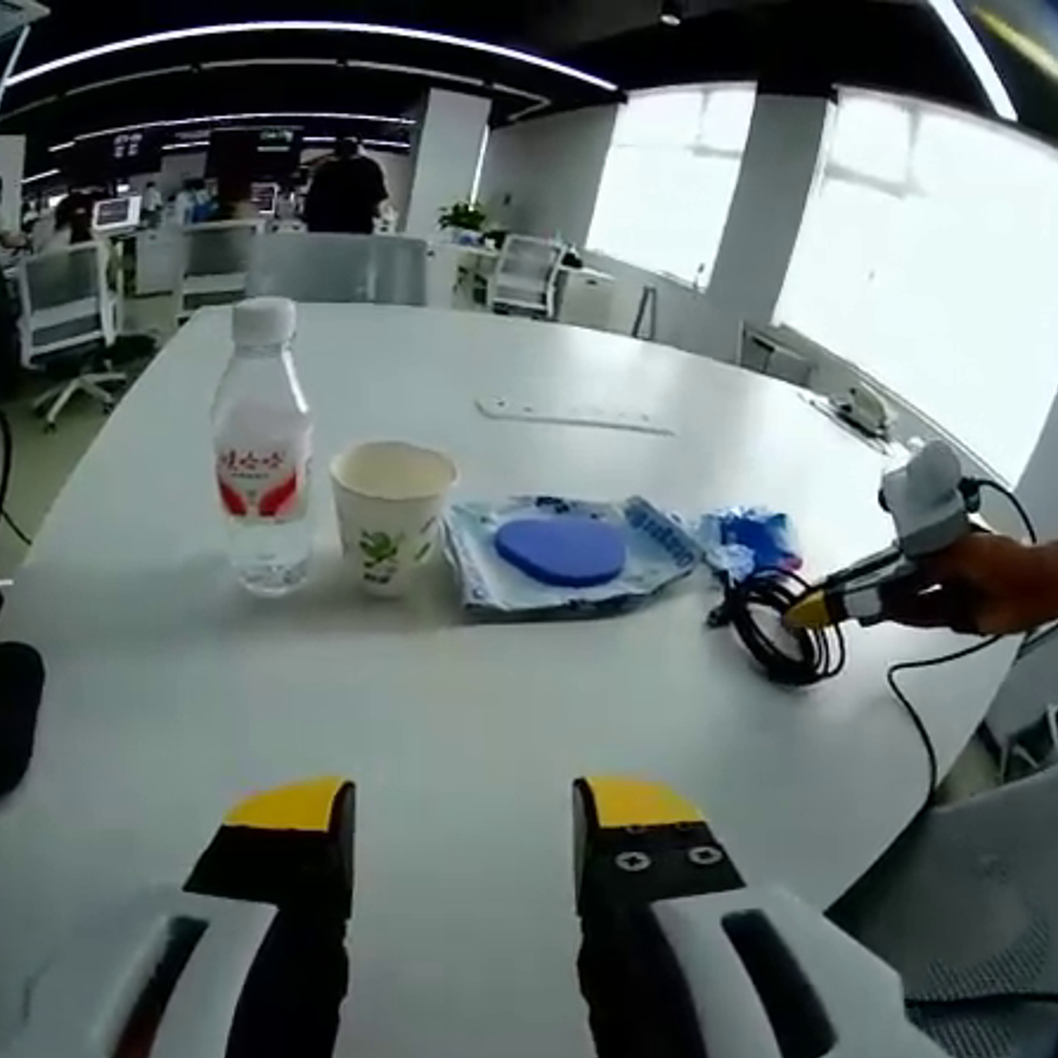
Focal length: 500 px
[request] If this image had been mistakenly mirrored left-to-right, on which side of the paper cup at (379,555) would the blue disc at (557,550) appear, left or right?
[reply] left
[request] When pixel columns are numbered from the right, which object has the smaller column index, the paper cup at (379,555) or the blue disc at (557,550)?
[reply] the blue disc
